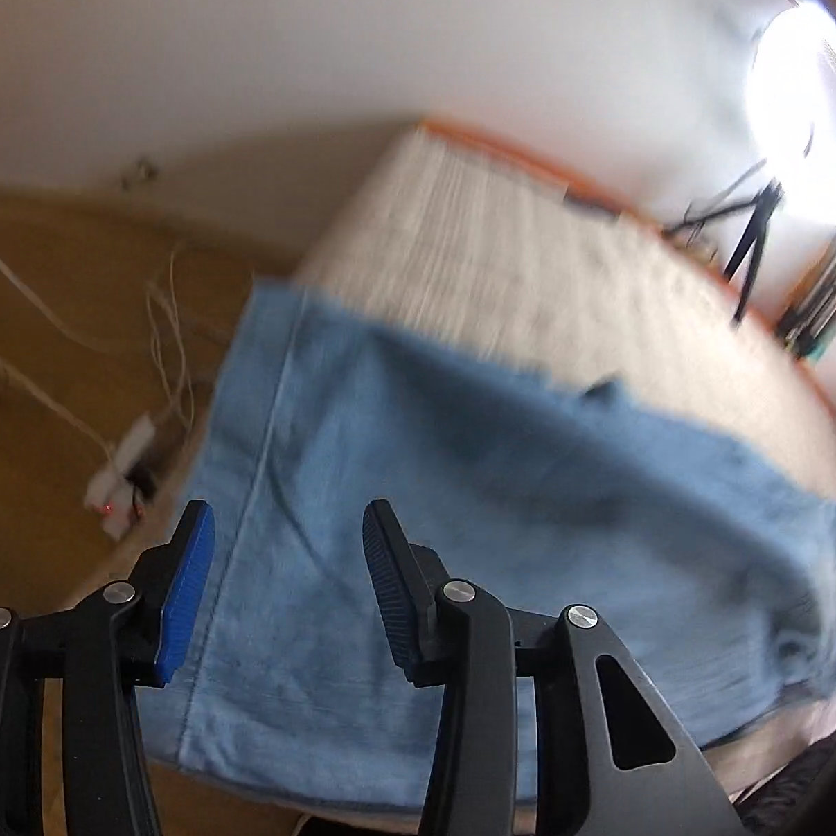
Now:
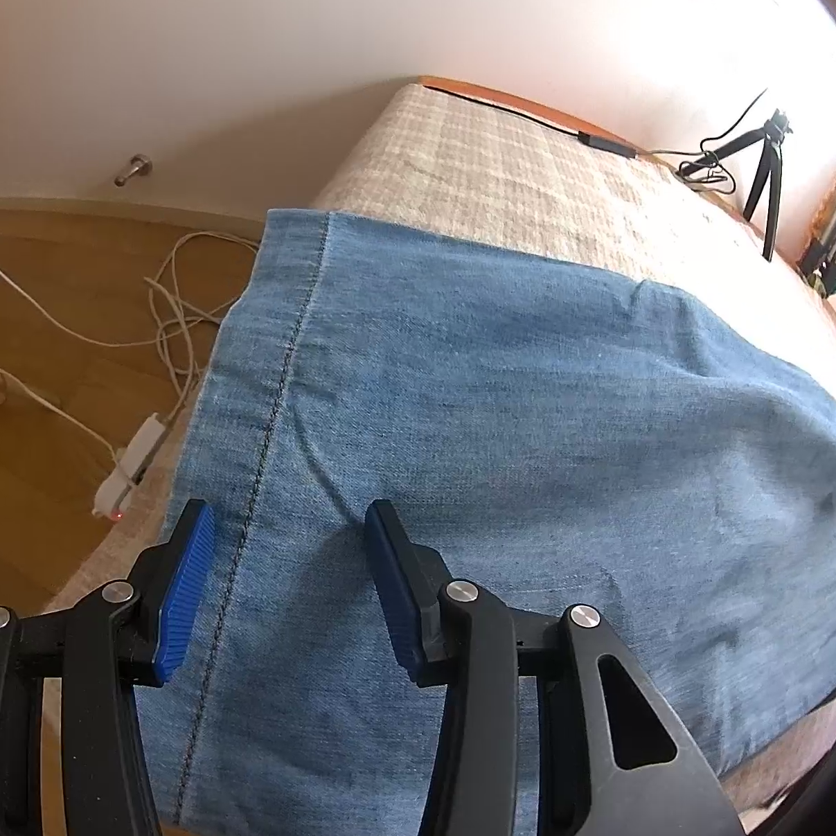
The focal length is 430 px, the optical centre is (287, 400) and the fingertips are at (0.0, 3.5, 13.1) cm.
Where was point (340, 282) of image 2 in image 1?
[308, 361]
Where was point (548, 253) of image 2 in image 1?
[501, 337]
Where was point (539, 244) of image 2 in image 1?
[497, 322]
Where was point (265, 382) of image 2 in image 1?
[250, 442]
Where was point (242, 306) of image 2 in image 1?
[231, 379]
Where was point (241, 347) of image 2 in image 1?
[234, 413]
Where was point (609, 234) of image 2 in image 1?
[567, 315]
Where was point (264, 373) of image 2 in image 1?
[250, 435]
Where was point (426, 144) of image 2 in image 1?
[414, 209]
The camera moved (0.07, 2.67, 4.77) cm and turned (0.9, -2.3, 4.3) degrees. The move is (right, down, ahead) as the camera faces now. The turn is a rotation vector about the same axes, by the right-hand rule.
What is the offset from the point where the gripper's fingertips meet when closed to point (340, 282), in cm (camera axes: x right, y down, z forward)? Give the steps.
In image 1: (308, 361)
Lens distortion: small
With the camera's turn undone = (308, 361) rotated by (-0.9, 2.3, -4.3) degrees = (323, 366)
Disparity in y = 366 − 282 = 84 px
Pixels from centre = 366 − 400 = -34 px
Depth = (focal length × move down − pixels from centre × move ahead) / disparity = (430 × 2.67 − (-34) × 4.77) / 84 = (1148.1 − (-162.18)) / 84 = 1310.28 / 84 = 15.6 cm
Right of the camera = (x − centre x) × depth / focal length = (340 − 287) × 15.6 / 430 = 1.9 cm
Down from the camera = (y − centre y) × depth / focal length = (282 − 400) × 15.6 / 430 = -4.3 cm
Offset = (right, down, depth) − fingertips = (1.9, -4.3, 15.6) − (0.0, 3.5, 13.1) = (1.9, -7.8, 2.5) cm
Is that point where the fingertips would close? no
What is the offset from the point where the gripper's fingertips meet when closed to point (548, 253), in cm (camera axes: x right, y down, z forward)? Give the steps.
In image 1: (501, 337)
Lens distortion: too large to triangulate
Estimated depth ≈ 18.3 cm
Right of the camera ≈ 13.5 cm
Down from the camera ≈ -7.6 cm
Offset = (right, down, depth) − fingertips = (13.5, -7.6, 18.3) − (0.0, 3.5, 13.1) = (13.5, -11.1, 5.2) cm
Is that point where the fingertips would close? no
